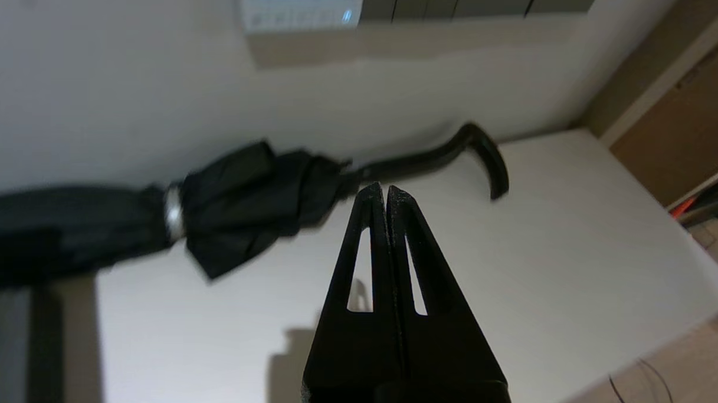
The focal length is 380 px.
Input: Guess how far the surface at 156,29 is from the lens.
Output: ~252 mm
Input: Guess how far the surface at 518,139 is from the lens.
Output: ~567 mm
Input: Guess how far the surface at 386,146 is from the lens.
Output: ~453 mm
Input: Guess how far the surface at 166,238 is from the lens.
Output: ~319 mm
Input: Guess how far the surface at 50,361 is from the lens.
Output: ~266 mm
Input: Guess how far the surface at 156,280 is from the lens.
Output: ~313 mm
